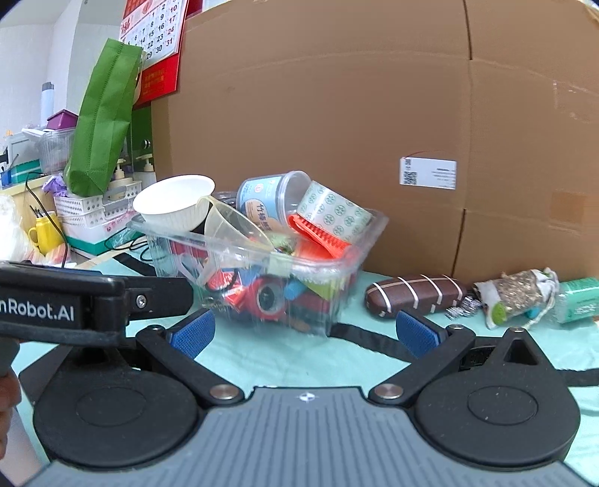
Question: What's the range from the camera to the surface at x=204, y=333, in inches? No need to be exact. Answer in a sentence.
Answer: From the viewpoint of this photo, the surface at x=204, y=333 is 5 in away.

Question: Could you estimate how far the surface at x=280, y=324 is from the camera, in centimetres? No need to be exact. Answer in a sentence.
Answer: The surface at x=280, y=324 appears at a camera distance of 32 cm.

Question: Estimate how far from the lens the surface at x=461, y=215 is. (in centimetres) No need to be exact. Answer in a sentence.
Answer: In camera coordinates, the surface at x=461, y=215 has a depth of 36 cm.

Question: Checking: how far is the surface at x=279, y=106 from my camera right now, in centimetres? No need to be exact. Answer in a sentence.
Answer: In camera coordinates, the surface at x=279, y=106 has a depth of 42 cm.

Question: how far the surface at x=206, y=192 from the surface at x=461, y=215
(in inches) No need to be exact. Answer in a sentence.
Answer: The 3D distance between the surface at x=206, y=192 and the surface at x=461, y=215 comes to 14 in.

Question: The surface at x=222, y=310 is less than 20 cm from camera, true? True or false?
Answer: false

